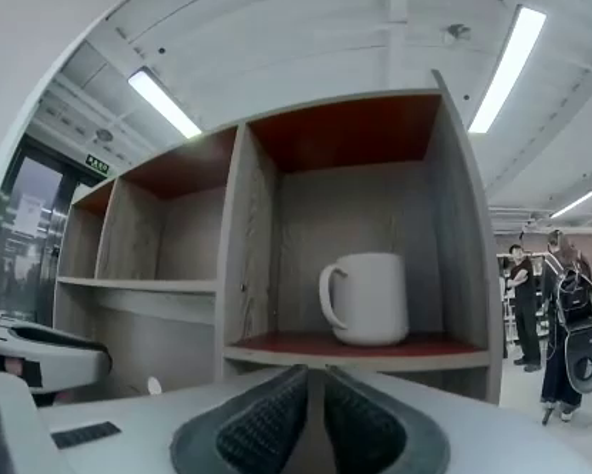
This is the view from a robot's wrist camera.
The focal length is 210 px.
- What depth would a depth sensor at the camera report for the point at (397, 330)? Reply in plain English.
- Looking through the camera, the point at (397, 330) is about 18.2cm away.
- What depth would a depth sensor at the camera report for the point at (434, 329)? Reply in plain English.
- Looking through the camera, the point at (434, 329) is about 23.9cm away.
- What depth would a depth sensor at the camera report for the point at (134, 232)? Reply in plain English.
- Looking through the camera, the point at (134, 232) is about 40.2cm away.
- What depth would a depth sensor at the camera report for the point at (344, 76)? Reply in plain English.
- Looking through the camera, the point at (344, 76) is about 165.3cm away.
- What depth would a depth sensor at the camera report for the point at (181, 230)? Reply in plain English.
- Looking through the camera, the point at (181, 230) is about 44.6cm away.
